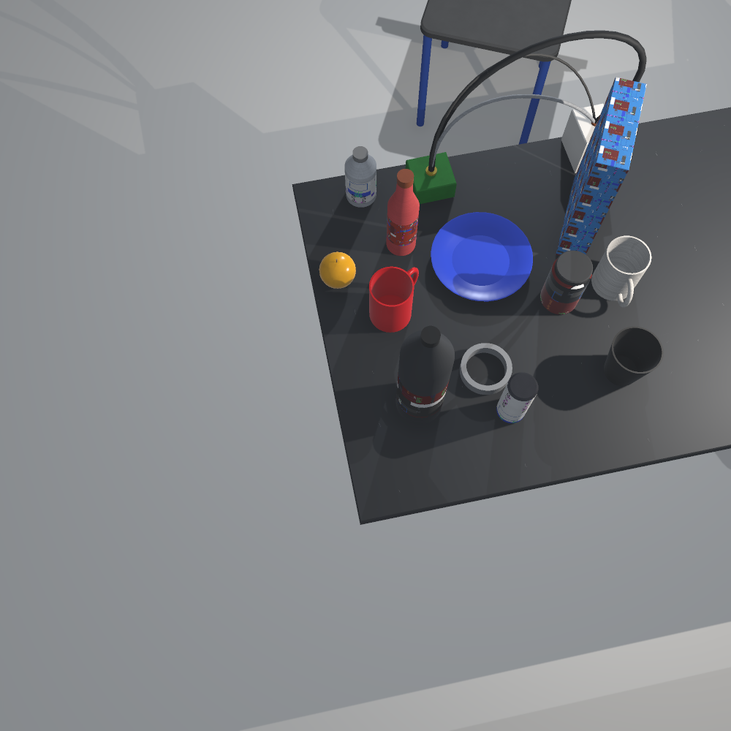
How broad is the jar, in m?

0.07 m.

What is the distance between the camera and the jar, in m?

1.41 m.

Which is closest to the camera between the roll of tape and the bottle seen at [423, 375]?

The bottle.

